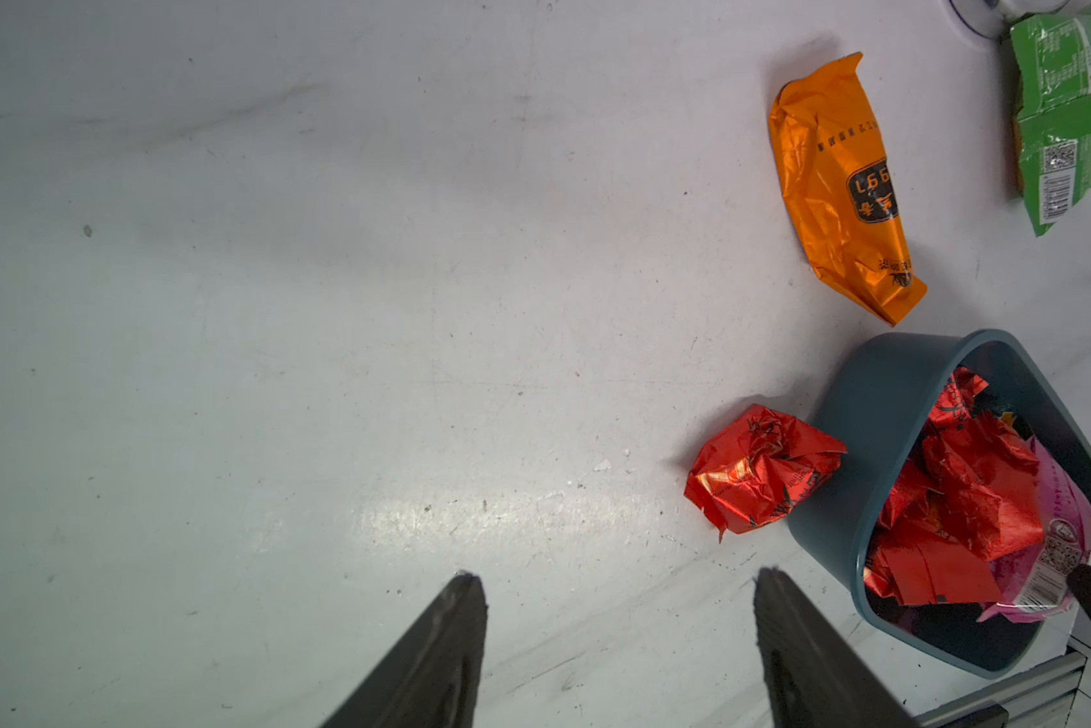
Depth comparison of the orange sachet near (825, 130) and the green snack packet: the farther is the green snack packet.
The camera sees the red sachet near (769, 458) at a depth of 23 cm.
Lengthwise, the red sachet near (769, 458) comes in at around 7 cm.
Relative to the camera, the pink sachet near (1031, 574) sits at a depth of 25 cm.
